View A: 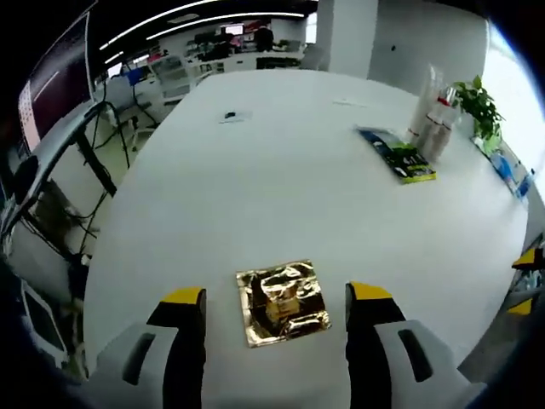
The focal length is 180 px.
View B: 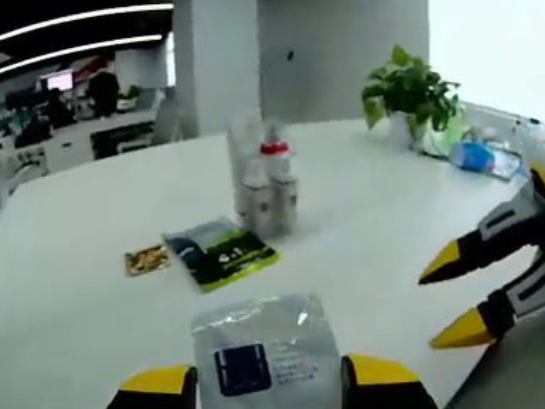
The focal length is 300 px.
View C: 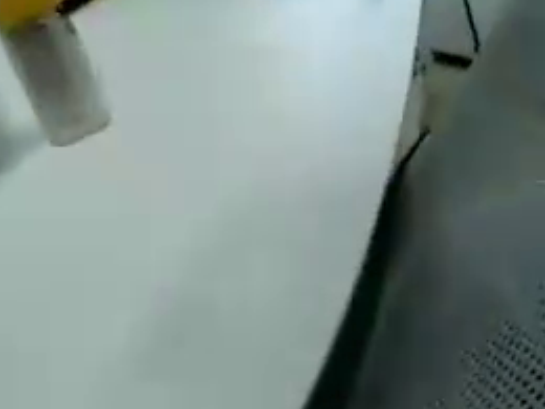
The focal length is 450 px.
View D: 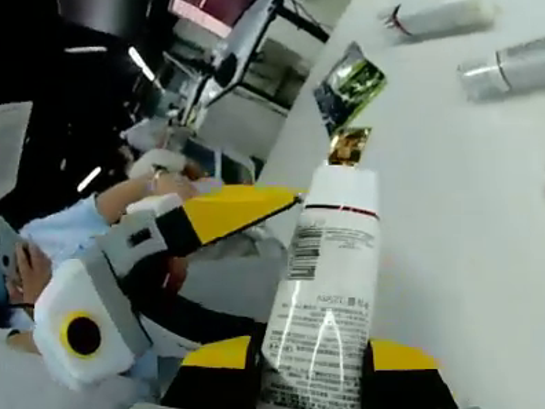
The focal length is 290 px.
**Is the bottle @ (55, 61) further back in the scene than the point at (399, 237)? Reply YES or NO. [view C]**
NO

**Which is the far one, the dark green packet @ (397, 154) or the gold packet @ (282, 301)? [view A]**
the dark green packet

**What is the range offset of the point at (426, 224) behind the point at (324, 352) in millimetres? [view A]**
68 millimeters

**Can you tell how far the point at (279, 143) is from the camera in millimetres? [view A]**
261 millimeters

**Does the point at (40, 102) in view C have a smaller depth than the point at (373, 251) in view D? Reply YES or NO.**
NO

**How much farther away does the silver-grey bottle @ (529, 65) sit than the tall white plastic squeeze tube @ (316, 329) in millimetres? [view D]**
31 millimeters

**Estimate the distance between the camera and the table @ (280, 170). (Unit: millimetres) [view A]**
221 millimeters

